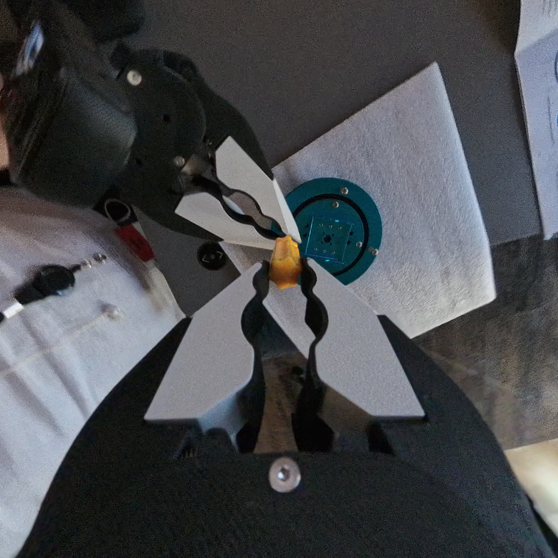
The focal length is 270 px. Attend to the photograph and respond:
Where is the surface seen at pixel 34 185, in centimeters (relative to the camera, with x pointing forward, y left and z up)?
(8.7, 7.5, 2.9)

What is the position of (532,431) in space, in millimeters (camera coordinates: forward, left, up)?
(1478, -1489, -896)

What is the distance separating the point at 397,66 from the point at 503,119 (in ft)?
0.416

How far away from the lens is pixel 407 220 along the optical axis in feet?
1.013

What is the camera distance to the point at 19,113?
3.27 inches

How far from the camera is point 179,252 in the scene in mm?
313

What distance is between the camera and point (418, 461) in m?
0.053

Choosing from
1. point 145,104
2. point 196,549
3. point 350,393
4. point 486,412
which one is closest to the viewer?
point 196,549

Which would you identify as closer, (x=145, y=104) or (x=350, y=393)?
(x=350, y=393)

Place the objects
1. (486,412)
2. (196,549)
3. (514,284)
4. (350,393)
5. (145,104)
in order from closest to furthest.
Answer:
(196,549) → (350,393) → (145,104) → (514,284) → (486,412)

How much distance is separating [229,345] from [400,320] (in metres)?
0.334

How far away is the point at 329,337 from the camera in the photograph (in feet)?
0.280

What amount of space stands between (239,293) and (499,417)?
1.980 meters

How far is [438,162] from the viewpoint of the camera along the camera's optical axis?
0.288 metres

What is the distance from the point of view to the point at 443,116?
273 mm

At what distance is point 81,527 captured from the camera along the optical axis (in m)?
0.046

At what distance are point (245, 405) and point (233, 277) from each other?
0.262 metres

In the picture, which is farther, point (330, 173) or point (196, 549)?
point (330, 173)

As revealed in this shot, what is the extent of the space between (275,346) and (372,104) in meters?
0.309

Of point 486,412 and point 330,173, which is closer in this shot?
point 330,173

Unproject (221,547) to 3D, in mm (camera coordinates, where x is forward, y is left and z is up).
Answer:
(40, 9, -42)

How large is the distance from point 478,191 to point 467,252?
0.238 feet

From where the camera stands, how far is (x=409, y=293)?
0.344 meters
